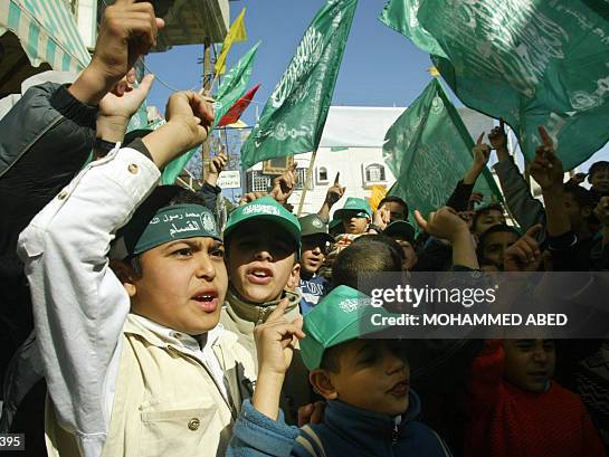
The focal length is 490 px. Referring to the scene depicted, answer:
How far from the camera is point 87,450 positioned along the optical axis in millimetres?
1074

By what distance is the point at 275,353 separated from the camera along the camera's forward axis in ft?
4.51

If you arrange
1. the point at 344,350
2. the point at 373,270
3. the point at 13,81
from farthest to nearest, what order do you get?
1. the point at 13,81
2. the point at 373,270
3. the point at 344,350

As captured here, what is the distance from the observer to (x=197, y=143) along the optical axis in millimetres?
1468

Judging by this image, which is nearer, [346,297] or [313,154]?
[346,297]

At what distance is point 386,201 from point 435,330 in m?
2.60

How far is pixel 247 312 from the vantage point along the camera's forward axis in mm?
2148

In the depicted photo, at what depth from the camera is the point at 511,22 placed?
112 inches

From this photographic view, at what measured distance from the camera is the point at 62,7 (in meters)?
4.67

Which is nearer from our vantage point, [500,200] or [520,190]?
[520,190]

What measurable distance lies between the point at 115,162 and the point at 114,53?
247 millimetres

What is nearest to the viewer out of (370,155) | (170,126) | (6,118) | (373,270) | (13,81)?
(6,118)

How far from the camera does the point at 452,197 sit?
3.28m

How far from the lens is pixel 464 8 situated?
10.1ft

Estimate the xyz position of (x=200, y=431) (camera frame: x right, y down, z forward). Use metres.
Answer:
(-0.27, 0.53, 1.28)

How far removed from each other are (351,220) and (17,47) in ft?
13.2

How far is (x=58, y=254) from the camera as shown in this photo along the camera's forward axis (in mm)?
976

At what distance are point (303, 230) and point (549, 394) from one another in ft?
6.80

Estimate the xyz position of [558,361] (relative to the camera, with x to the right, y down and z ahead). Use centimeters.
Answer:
(108, 57, 212)

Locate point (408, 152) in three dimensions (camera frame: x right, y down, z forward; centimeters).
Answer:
(105, -77, 498)

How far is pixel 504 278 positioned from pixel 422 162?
9.21 ft

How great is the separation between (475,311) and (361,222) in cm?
227
